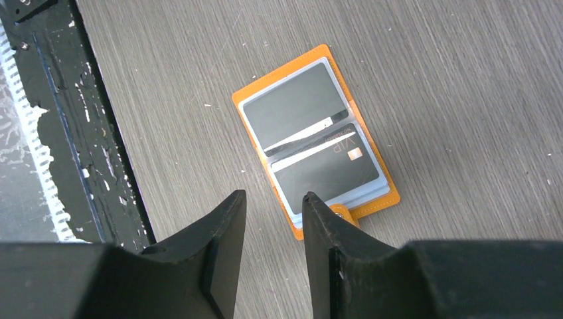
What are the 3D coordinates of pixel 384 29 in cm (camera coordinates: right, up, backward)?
(9.4, 11.8, -25.3)

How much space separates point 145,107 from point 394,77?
0.852 feet

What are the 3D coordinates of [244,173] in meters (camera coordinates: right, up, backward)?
(-0.034, -0.010, -0.293)

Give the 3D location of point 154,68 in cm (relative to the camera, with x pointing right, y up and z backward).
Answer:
(-13.6, 10.5, -31.5)

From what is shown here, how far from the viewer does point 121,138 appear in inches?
13.03

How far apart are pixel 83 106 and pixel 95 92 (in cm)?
2.4

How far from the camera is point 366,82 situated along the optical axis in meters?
0.258

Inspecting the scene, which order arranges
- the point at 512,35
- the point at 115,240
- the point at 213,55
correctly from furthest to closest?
1. the point at 115,240
2. the point at 213,55
3. the point at 512,35

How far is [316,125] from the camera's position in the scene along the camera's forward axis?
10.25 inches

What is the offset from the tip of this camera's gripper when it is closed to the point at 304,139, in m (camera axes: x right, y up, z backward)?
(0.027, 0.040, -0.114)

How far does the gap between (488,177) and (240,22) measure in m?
0.268

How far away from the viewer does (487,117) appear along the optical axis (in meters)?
0.235

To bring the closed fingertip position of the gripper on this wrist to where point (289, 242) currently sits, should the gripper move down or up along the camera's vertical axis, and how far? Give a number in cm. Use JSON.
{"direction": "down", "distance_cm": 6.1}

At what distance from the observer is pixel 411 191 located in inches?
9.95

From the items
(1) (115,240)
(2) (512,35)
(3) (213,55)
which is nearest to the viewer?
(2) (512,35)

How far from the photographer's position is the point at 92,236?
13.45 inches

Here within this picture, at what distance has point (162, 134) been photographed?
31.6 centimetres

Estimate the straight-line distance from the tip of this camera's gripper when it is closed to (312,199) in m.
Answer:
0.028

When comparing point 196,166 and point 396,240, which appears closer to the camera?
point 396,240

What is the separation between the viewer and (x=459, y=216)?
244mm

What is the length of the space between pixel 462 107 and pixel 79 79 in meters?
0.411

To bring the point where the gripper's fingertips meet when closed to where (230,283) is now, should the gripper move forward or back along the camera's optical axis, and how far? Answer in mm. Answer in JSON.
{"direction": "back", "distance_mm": 49}

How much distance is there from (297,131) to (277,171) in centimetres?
4.2

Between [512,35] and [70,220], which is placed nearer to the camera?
[512,35]

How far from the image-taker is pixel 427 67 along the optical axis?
0.245m

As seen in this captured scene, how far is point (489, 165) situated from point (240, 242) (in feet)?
0.736
